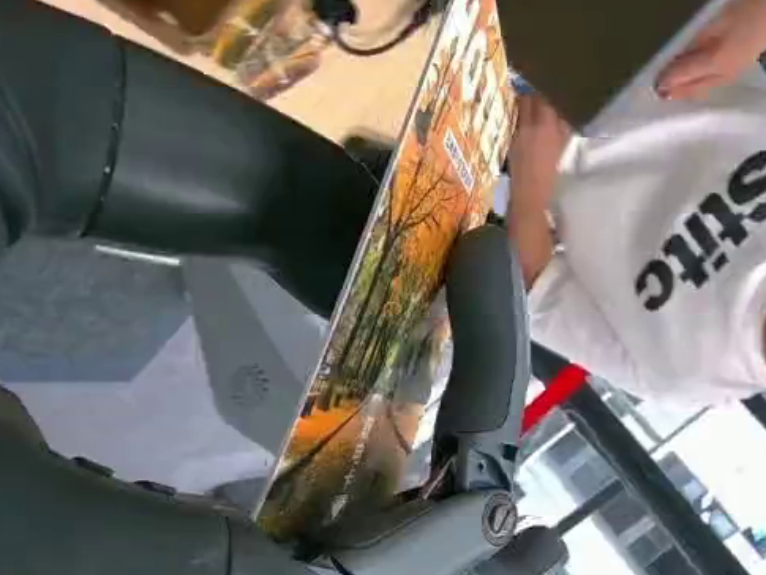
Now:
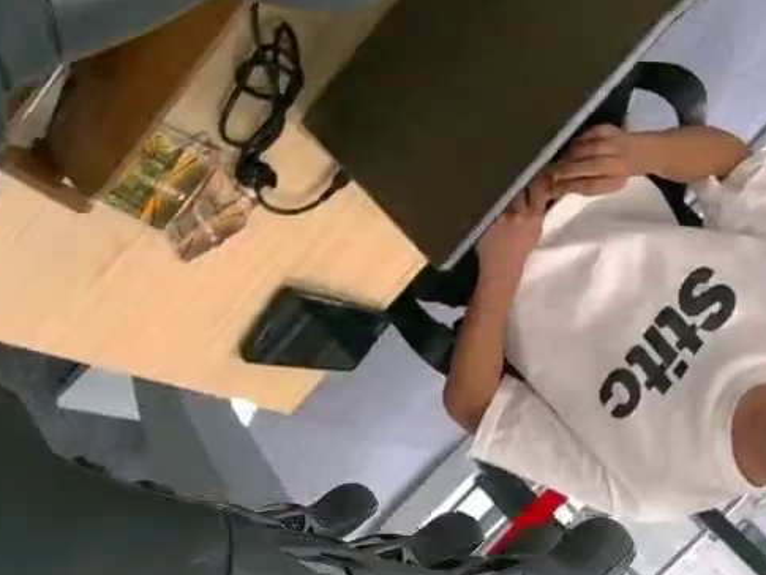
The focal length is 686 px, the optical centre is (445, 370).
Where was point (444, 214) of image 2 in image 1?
[590, 71]
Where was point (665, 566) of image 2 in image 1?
[681, 426]
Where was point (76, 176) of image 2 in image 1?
[175, 9]
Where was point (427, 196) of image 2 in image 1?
[566, 48]
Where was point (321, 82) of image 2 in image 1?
out of view
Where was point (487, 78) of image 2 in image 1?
out of view
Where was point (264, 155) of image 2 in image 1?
out of view
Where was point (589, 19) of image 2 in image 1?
out of view
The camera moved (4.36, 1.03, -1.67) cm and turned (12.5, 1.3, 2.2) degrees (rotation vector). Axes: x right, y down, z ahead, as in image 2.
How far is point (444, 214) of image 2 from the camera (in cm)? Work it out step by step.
Match in image 1: (590, 71)
Lens distortion: small
With the camera's turn undone = (590, 71) rotated by (-12.5, -1.3, -2.2) degrees = (557, 232)
Shift in x = 557 - 444 = 113 px
Pixels from centre = 557 - 445 = 112 px
Depth = (focal length * move right - pixels from centre * move ahead) / shift = (686 * 4.36 - 112 * (-1.67)) / 113 = (2990.96 - (-187.04)) / 113 = 3178 / 113 = 28.1 cm
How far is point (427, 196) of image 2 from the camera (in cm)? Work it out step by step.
Match in image 1: (566, 48)
Lens distortion: small
With the camera's turn undone = (566, 48) rotated by (-12.5, -1.3, -2.2) degrees = (533, 213)
Shift in x = 533 - 427 = 106 px
Pixels from centre = 533 - 445 = 88 px
Depth = (focal length * move right - pixels from centre * move ahead) / shift = (686 * 4.36 - 88 * (-1.67)) / 106 = (2990.96 - (-146.96)) / 106 = 3137.92 / 106 = 29.6 cm
